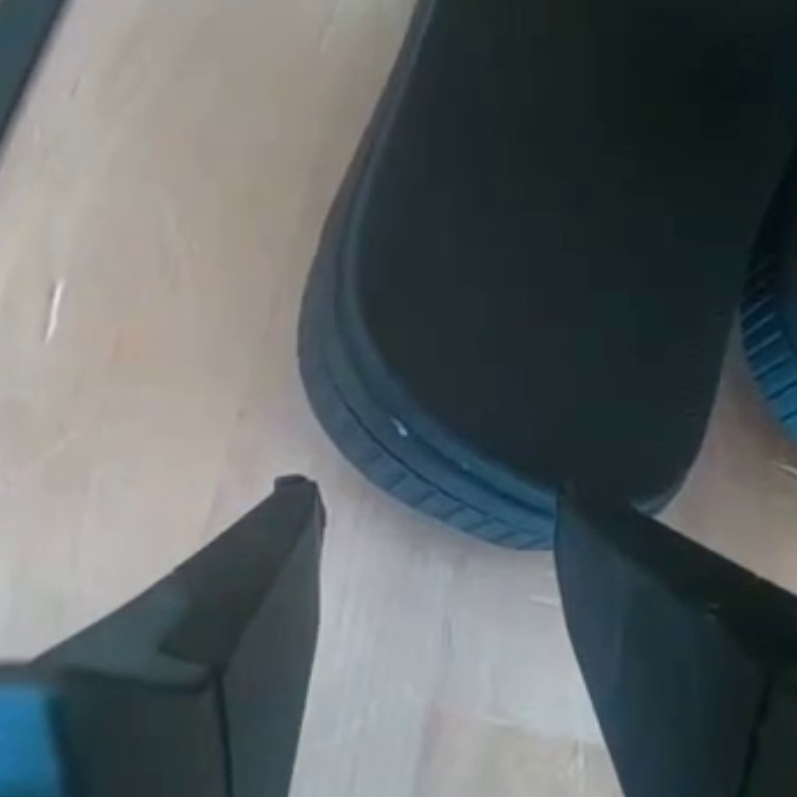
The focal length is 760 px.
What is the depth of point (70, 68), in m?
0.157
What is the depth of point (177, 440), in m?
0.139
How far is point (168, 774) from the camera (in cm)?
4.7
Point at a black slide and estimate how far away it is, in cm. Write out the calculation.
Location: (565, 170)
Edges: (361, 146), (740, 291)
Span in the image = √((740 − 361)² + (291 − 146)²) = 406 px
Real span ≈ 7.9 cm
Distance from the camera = focal length × real span / span in the image = 760 × 7.9 / 406 = 14.8 cm
